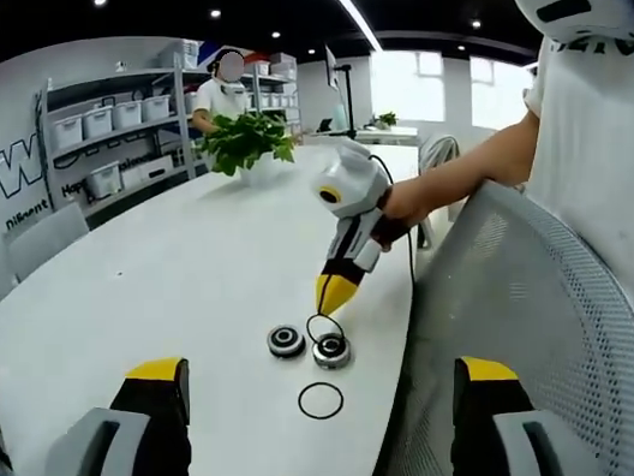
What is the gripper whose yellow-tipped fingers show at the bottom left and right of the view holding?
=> Nothing can be seen between its fingers.
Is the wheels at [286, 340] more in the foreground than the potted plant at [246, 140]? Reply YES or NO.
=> YES
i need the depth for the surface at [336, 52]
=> Around 4738 millimetres
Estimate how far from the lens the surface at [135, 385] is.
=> Around 66 millimetres
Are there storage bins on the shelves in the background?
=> Yes, there are.
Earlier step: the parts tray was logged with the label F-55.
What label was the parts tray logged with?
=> F-55
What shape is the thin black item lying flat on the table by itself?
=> It is a round ring, like a thin circle.
